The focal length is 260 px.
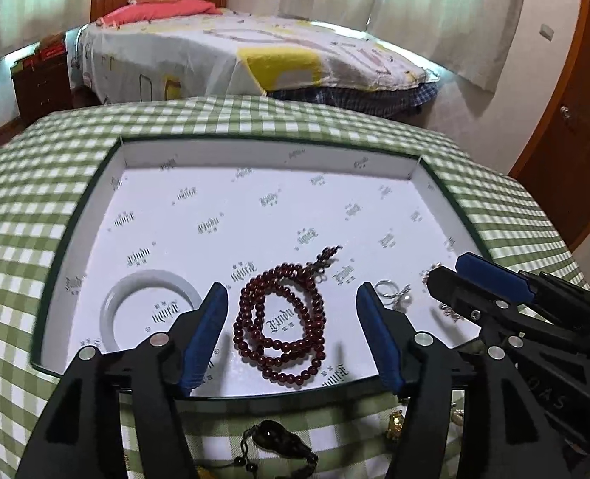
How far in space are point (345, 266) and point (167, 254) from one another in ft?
0.430

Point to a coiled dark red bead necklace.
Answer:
(280, 323)

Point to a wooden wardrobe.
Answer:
[582, 128]

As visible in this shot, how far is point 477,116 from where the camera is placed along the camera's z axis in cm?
117.9

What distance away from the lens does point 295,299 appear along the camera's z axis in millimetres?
165

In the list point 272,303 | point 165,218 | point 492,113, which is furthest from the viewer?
point 492,113

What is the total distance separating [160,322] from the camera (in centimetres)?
13.9

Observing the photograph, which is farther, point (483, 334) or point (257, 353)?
point (257, 353)

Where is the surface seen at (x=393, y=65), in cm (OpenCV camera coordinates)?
(45.0, -78.0, 93.4)

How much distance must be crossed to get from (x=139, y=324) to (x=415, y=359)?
14.8 centimetres

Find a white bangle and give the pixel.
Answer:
(113, 310)

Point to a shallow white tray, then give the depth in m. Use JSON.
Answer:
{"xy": [250, 212], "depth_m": 0.211}

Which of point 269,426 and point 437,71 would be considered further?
point 437,71

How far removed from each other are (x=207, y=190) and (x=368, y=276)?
15.3 cm

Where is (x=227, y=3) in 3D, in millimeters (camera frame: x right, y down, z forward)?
(-678, -2349, 1754)

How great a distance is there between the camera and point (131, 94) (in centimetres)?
65.7

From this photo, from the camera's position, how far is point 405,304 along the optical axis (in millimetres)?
170

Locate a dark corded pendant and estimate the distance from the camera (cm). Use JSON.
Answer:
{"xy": [276, 442], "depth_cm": 10.1}

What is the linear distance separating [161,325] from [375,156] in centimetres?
25.5

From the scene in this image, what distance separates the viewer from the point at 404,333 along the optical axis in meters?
0.082

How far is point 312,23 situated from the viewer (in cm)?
137.7

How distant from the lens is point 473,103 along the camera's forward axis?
1.152 metres
